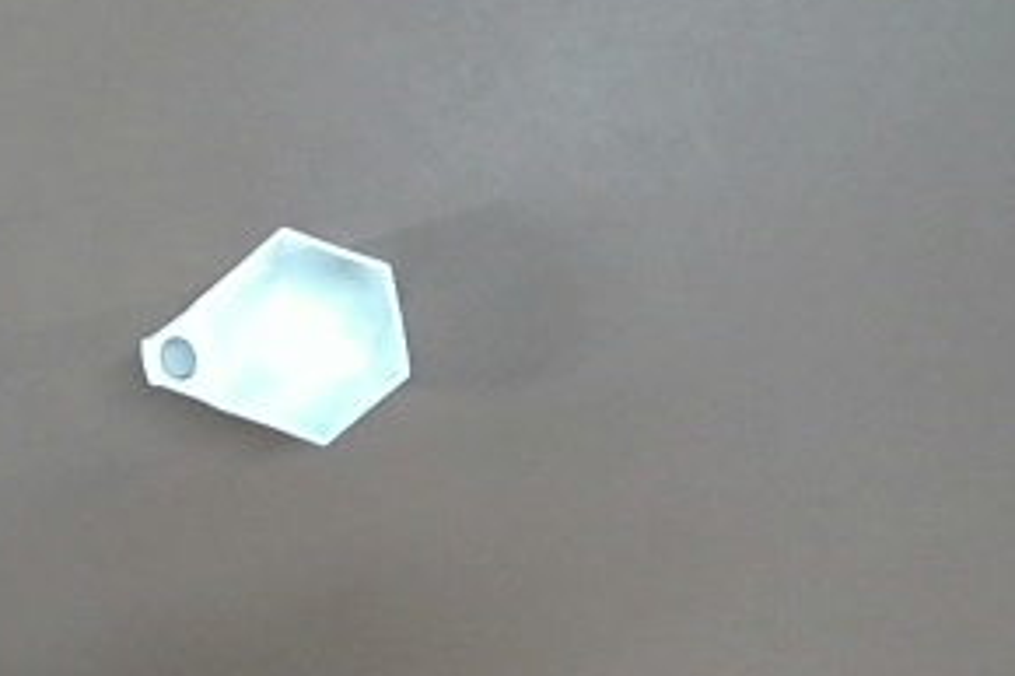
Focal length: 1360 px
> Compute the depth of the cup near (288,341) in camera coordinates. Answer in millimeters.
Around 628 millimeters.
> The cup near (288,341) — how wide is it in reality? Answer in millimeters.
Around 103 millimeters.
